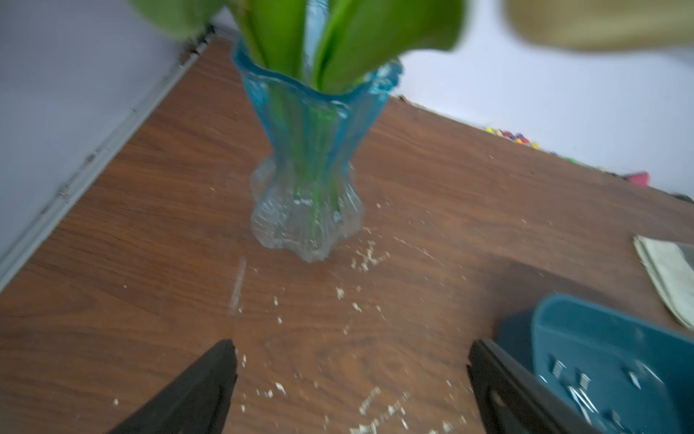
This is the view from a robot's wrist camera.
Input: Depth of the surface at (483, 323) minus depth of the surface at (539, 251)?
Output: about -0.064 m
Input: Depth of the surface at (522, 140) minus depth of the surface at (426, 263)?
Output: about 0.169 m
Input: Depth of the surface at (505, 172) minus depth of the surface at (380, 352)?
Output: about 0.156 m
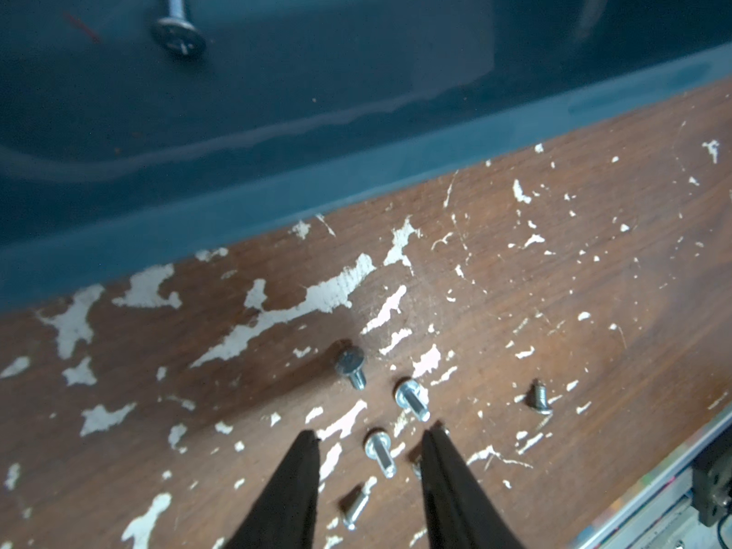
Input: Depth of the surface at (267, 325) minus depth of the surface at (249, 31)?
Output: about 0.021 m
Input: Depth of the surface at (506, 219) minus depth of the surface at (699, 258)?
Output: about -0.057 m
